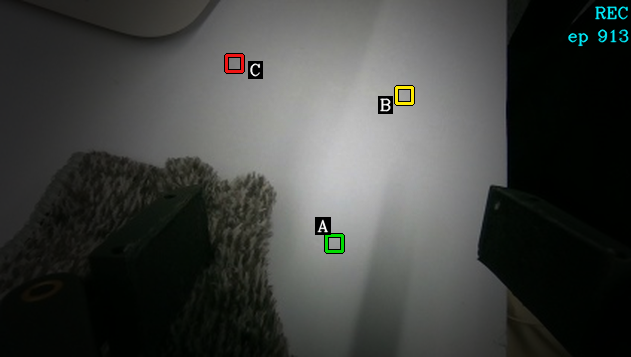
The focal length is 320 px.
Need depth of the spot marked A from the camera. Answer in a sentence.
The camera is separated from the spot marked A by 14.6 centimetres.
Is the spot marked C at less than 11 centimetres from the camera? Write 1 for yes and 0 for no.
0
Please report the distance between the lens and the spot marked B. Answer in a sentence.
The distance between the lens and the spot marked B is 18.3 centimetres.
